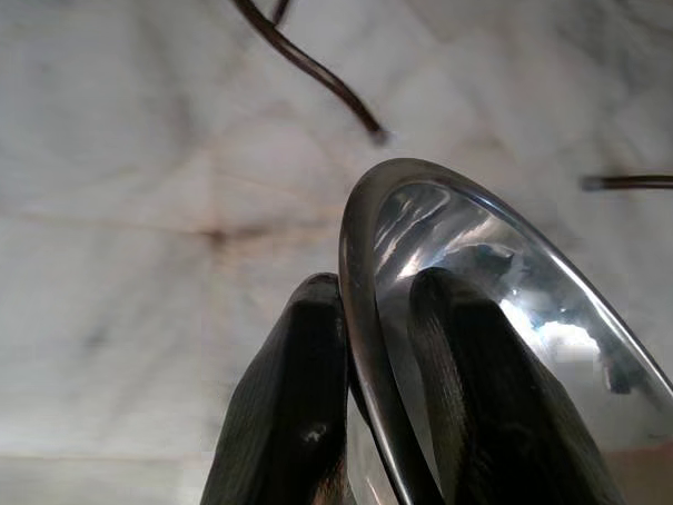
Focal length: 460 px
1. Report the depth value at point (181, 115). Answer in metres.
Close to 0.813 metres.
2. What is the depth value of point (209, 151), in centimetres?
I'd say 79.9 centimetres.
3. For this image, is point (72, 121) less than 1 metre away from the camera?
Yes.
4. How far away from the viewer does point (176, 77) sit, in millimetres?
It's roughly 821 millimetres from the lens.
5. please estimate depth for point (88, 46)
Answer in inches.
Approximately 32.7 inches.
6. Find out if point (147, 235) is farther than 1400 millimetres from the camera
No.
